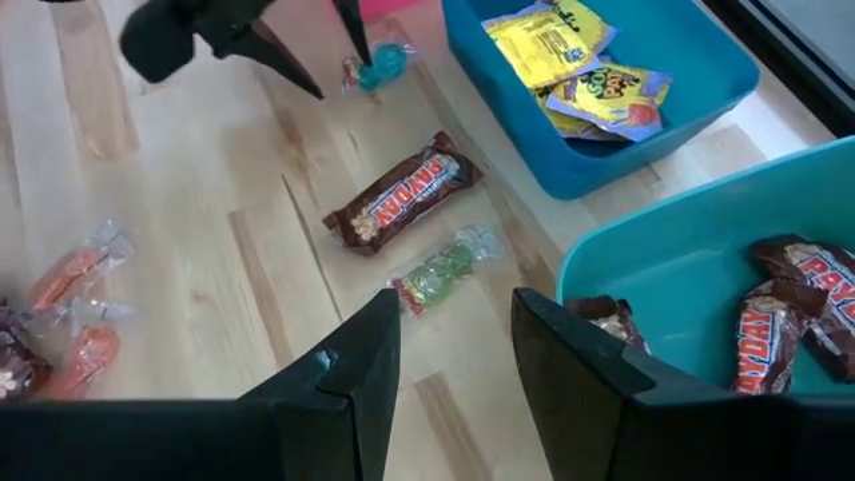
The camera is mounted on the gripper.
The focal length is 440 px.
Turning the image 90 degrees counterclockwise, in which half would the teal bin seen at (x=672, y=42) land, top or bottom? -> top
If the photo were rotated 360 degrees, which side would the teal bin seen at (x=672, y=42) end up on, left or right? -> right
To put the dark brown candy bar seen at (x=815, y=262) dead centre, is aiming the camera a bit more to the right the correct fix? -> yes
